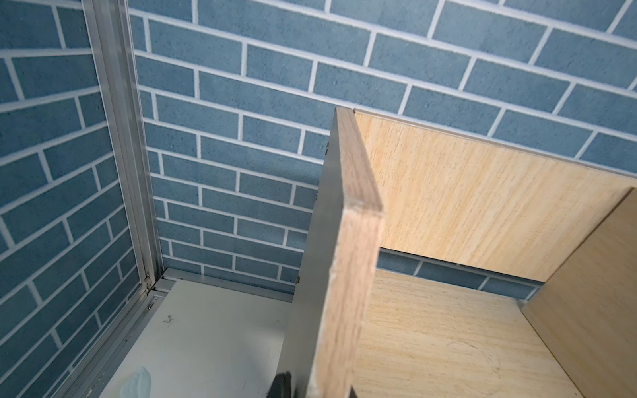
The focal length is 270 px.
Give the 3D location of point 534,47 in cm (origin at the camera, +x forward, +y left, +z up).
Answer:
(33.0, -25.0, 16.2)

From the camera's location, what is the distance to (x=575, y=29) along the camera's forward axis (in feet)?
1.049

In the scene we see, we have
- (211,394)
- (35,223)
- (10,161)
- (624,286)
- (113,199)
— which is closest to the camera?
(624,286)

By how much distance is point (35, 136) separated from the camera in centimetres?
28.2

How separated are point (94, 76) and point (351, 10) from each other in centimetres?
32.9

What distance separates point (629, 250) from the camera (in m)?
0.171

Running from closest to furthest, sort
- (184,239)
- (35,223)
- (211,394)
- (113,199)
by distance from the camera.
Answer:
(35,223)
(211,394)
(113,199)
(184,239)

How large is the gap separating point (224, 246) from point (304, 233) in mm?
162

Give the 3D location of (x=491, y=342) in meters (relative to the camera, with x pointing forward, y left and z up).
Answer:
(0.196, -0.130, -0.102)

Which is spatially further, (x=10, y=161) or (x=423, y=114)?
(x=423, y=114)

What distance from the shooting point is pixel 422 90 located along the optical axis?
14.21 inches

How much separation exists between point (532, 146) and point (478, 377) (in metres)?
0.331

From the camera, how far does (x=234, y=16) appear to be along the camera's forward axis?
34.2cm

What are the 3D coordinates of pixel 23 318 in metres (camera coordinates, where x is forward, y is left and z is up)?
(0.291, 0.342, -0.129)

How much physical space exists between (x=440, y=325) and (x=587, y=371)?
3.56 inches

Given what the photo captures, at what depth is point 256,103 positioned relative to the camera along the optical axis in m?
0.384

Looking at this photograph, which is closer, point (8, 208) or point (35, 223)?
point (8, 208)

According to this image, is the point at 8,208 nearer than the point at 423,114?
Yes

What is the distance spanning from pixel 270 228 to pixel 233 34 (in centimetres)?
27.5

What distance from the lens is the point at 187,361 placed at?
37.3cm

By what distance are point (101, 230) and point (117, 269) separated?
0.287 feet

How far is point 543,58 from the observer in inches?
13.15

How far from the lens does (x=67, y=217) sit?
1.088 feet
